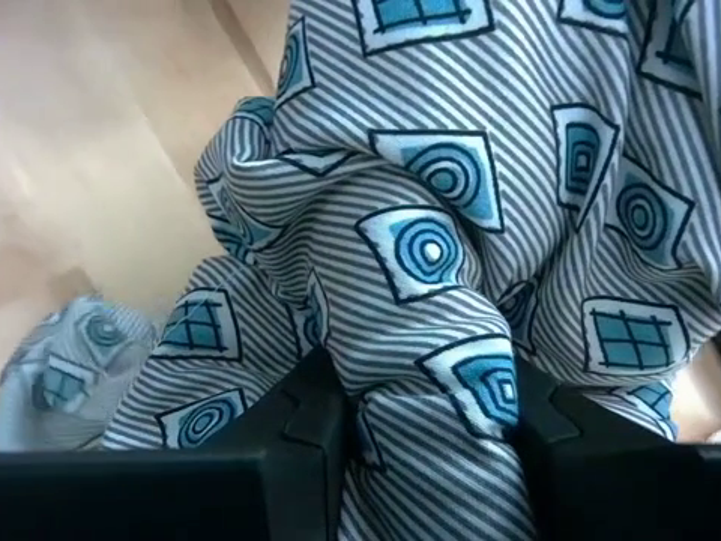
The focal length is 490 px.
A string stretched from the grey cloth near (413, 353) to point (199, 350) would measure 53 mm.
Point (379, 136) appears at a camera distance of 82 mm.
Seen from the camera, the grey cloth near (413, 353) lies at a depth of 78 mm.
In camera coordinates, point (708, 169) has a depth of 85 mm.
